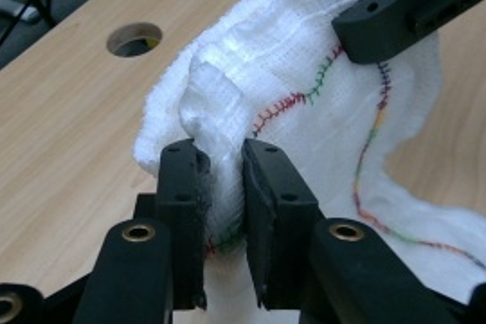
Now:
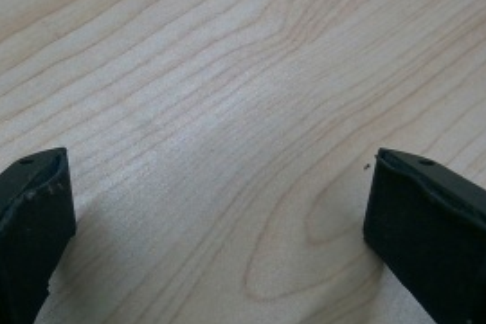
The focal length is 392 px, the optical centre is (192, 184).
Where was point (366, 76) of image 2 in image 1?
out of view
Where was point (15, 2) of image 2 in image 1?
out of view
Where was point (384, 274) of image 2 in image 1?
on the gripper
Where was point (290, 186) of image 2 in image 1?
out of view
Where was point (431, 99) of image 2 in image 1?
out of view
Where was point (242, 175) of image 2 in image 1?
out of view
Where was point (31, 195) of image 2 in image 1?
on the gripper
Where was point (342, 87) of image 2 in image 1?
out of view
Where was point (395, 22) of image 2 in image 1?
out of view
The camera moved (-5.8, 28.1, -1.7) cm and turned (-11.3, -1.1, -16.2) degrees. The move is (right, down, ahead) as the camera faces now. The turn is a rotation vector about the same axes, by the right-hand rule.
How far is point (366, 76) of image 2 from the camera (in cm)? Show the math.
Same point in image 1: out of view, so can't triangulate
Estimated depth ~ 12.3 cm
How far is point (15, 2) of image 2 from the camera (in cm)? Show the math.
Same point in image 1: out of view, so can't triangulate
Estimated depth ~ 13.6 cm
